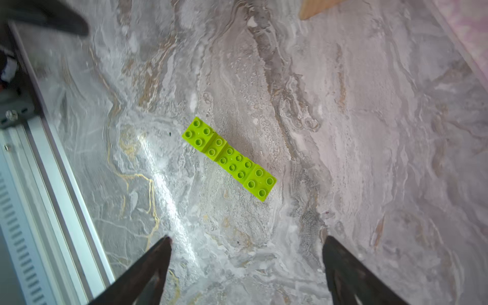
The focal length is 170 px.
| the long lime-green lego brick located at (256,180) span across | 3 cm. |
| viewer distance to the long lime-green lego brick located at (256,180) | 21 cm. |
